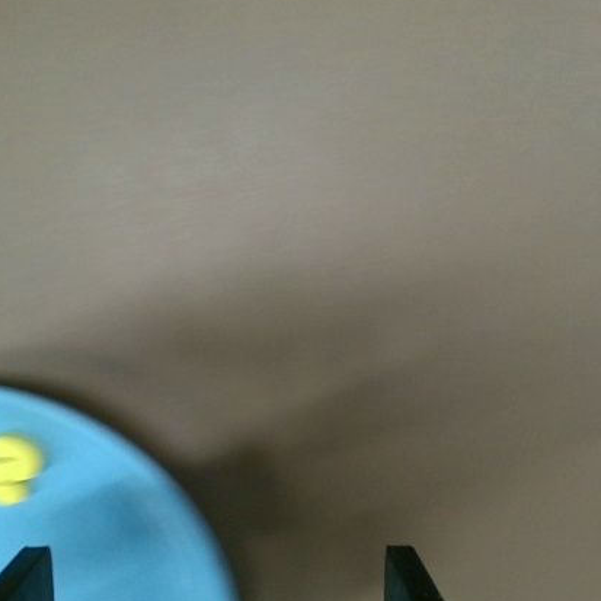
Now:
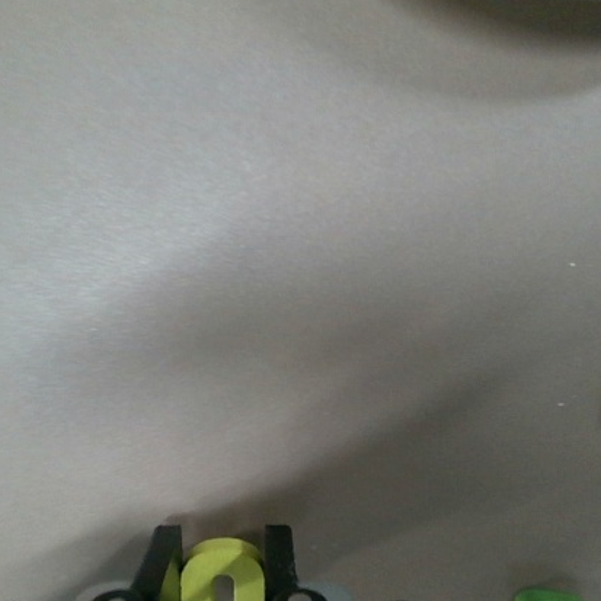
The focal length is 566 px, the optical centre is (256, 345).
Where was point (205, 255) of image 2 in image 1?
out of view
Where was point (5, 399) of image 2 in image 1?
out of view
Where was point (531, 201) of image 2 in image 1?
out of view
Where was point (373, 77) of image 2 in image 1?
out of view
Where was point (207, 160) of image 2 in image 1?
out of view
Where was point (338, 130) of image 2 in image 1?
out of view
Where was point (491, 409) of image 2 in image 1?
out of view
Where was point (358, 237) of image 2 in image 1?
out of view
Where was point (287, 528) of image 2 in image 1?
on the gripper
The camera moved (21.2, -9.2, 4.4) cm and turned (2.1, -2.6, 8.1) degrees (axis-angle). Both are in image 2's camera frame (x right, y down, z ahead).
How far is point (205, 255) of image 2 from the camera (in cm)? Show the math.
Same point in image 1: out of view, so can't triangulate
Depth ~ 15.6 cm
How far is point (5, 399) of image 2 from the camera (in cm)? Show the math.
Same point in image 1: out of view, so can't triangulate
Depth ~ 15.8 cm
